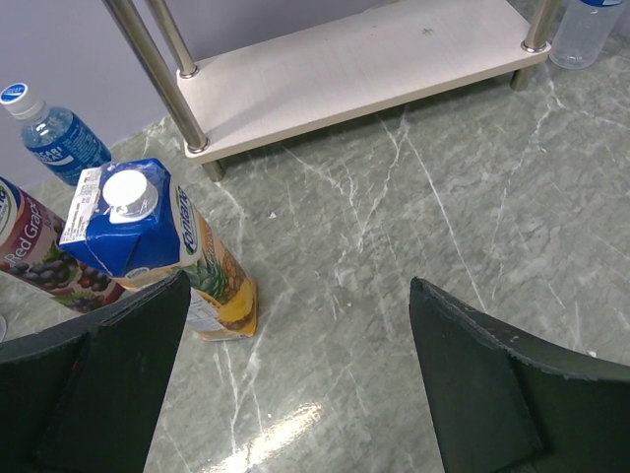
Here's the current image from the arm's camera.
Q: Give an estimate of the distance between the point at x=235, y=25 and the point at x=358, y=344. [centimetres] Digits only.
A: 51.6
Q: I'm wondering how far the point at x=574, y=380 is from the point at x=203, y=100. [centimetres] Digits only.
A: 57.2
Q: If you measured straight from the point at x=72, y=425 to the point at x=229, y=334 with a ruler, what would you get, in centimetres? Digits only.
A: 34.2
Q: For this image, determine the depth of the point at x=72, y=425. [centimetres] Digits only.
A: 7.9
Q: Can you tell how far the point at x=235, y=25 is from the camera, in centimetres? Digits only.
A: 60.2
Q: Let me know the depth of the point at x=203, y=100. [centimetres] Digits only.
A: 54.7
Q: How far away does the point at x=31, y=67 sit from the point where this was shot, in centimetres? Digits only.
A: 50.3
